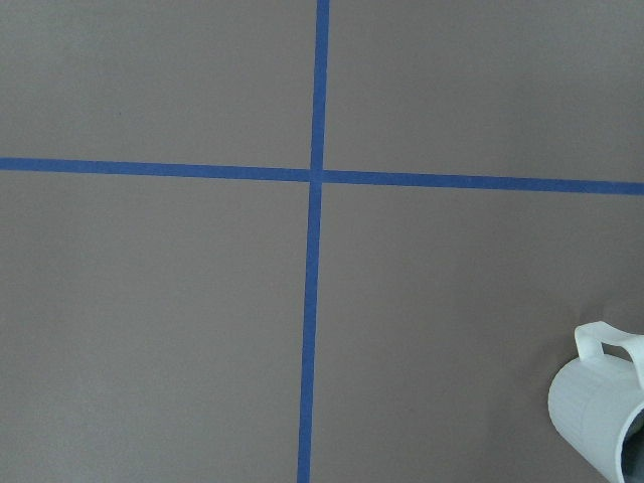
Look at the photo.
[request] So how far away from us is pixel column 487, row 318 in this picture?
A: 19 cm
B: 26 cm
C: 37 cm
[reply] C: 37 cm
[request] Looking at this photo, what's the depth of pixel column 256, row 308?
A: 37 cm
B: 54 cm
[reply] A: 37 cm
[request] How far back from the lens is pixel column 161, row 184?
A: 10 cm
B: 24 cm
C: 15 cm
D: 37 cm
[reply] D: 37 cm
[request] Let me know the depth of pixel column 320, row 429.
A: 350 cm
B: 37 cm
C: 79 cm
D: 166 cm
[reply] B: 37 cm
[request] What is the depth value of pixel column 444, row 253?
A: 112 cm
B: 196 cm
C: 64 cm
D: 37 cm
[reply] D: 37 cm
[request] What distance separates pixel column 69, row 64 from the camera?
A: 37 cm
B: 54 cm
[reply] A: 37 cm
